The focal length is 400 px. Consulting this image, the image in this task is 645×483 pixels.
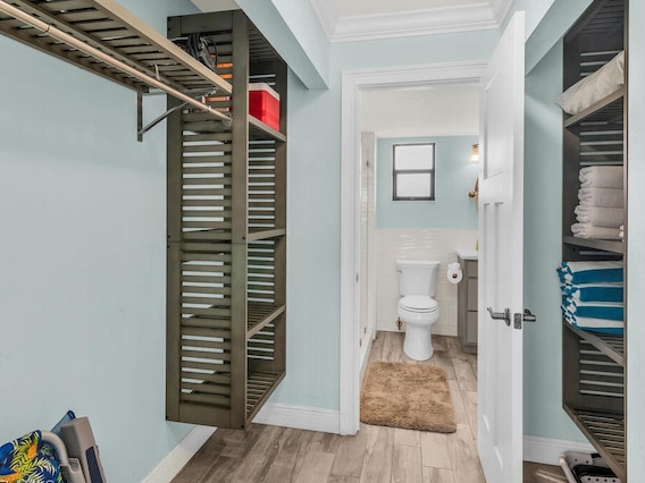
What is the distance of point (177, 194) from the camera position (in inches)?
72.9

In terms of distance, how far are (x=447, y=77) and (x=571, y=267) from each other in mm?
1187

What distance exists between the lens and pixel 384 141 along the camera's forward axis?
4.81m

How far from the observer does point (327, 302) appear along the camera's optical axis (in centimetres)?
244

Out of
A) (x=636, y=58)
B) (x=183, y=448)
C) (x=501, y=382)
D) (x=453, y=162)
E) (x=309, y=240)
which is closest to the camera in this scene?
(x=636, y=58)

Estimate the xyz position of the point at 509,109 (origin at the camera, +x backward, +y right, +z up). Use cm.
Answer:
(-148, 70, 50)

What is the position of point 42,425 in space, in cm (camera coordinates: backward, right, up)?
(-127, -86, -57)

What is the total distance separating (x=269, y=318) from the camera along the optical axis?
2.15 metres

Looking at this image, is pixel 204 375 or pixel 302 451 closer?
pixel 204 375

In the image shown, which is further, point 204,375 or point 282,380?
point 282,380

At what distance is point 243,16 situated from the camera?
1.70 meters

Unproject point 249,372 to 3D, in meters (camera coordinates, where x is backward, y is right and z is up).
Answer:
(-2.44, -0.44, -0.78)

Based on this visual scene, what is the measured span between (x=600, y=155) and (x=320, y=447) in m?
2.08

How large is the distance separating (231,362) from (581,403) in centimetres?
164

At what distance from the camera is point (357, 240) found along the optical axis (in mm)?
2434

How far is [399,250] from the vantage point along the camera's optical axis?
4661 millimetres

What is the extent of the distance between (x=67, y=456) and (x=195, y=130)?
1294 millimetres

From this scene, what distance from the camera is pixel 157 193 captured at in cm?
180

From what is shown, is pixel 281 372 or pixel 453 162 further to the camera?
pixel 453 162

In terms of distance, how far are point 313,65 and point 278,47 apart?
270 millimetres

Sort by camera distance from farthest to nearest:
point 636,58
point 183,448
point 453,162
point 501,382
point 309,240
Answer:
point 453,162, point 309,240, point 183,448, point 501,382, point 636,58

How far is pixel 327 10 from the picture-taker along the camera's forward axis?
206cm

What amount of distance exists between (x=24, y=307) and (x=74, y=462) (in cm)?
46
